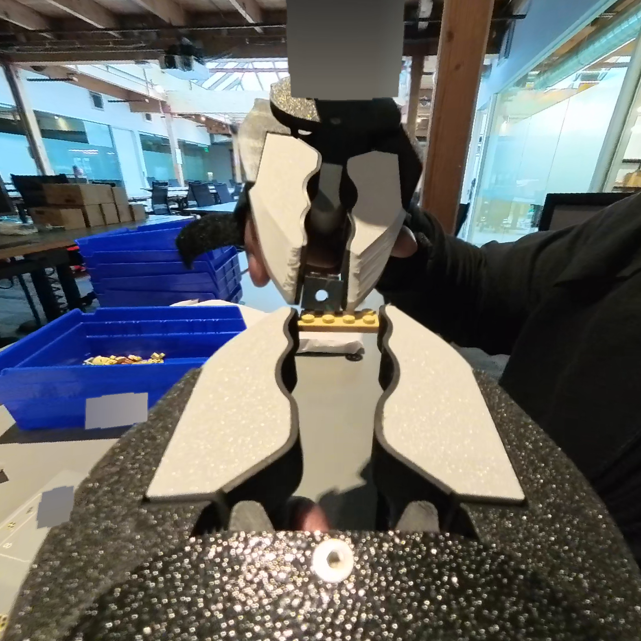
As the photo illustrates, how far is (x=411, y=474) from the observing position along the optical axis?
2.50 inches

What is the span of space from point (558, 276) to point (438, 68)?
151.7 centimetres

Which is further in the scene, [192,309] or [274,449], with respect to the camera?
[192,309]

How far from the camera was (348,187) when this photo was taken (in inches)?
6.35

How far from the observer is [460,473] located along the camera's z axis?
62 millimetres

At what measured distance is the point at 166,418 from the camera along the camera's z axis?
78 mm

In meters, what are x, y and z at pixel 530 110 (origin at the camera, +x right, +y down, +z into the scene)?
(2.432, -2.408, 3.793)

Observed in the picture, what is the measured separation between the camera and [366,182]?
0.517 ft

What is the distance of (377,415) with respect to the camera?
7.6cm

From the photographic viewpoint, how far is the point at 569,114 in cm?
293.0

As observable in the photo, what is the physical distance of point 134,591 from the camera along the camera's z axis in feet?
0.148

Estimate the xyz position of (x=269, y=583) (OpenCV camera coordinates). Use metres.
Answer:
(-0.007, 0.037, 0.045)

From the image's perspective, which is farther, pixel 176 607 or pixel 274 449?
pixel 274 449

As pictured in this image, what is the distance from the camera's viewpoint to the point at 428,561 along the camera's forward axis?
46mm

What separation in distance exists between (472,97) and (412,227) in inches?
60.24

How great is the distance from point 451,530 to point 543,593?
0.067ft

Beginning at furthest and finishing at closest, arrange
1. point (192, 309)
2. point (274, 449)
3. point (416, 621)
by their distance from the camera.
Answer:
point (192, 309)
point (274, 449)
point (416, 621)

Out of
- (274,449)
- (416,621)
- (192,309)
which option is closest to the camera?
(416,621)

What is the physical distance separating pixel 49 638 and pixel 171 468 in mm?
27

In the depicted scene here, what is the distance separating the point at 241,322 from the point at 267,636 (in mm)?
599

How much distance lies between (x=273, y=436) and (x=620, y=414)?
287mm

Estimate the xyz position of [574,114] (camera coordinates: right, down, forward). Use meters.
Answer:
(2.224, -1.782, 2.836)
